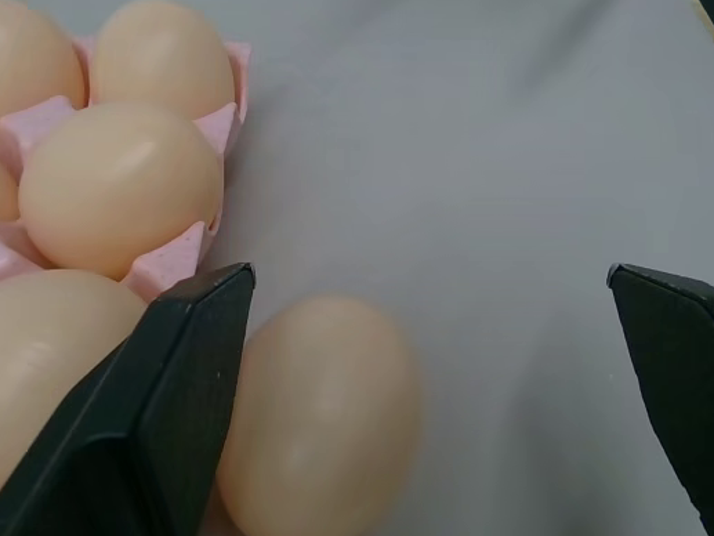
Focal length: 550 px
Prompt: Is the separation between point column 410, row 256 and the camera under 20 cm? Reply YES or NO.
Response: YES

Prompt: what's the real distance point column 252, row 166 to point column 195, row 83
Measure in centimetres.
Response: Approx. 2.6 cm

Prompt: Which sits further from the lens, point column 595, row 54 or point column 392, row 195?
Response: Point column 595, row 54

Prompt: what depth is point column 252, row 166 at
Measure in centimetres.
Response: Approx. 15.2 cm

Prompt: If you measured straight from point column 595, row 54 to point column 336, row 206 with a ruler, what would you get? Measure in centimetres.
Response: Approx. 11.0 cm

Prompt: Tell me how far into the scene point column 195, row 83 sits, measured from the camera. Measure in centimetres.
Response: Approx. 13.8 cm

